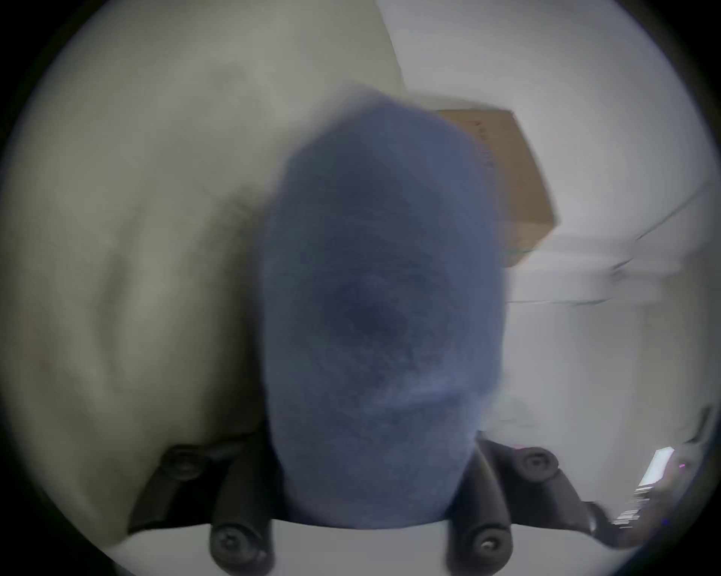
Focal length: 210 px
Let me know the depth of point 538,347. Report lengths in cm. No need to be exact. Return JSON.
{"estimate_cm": 202}
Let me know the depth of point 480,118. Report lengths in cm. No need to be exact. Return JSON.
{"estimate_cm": 63}
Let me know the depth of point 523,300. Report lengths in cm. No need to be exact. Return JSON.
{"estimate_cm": 242}
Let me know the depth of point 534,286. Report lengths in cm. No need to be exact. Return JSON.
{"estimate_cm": 241}
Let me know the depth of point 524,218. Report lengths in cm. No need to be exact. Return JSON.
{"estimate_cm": 54}
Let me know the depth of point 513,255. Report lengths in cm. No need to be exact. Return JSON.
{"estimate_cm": 81}
